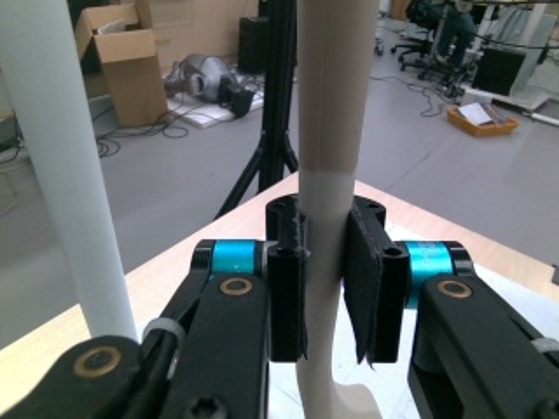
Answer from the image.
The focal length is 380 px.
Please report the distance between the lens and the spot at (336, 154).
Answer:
0.3 feet
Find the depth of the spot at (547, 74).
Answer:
12.1 feet
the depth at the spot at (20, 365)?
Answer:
1.2 feet
